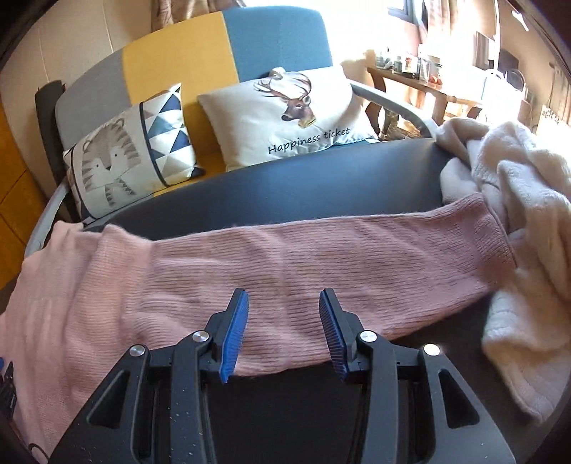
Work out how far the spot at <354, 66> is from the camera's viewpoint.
around 80 centimeters

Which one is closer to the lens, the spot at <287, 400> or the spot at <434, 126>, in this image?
the spot at <287, 400>

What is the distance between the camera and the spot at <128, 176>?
around 53 centimeters

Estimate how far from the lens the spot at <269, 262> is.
around 19 centimeters

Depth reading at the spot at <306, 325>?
around 15 centimeters

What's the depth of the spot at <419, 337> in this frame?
around 14 centimeters

